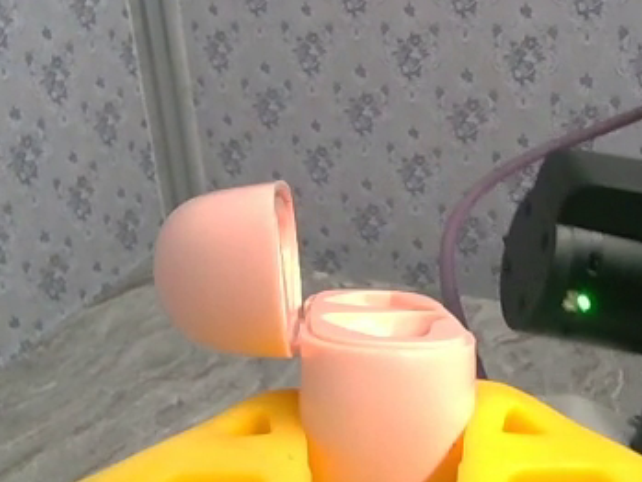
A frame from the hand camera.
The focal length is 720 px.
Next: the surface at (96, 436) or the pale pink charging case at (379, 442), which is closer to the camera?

the pale pink charging case at (379, 442)

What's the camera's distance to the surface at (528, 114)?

about 691 millimeters

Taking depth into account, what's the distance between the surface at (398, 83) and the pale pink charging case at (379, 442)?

about 691 millimeters

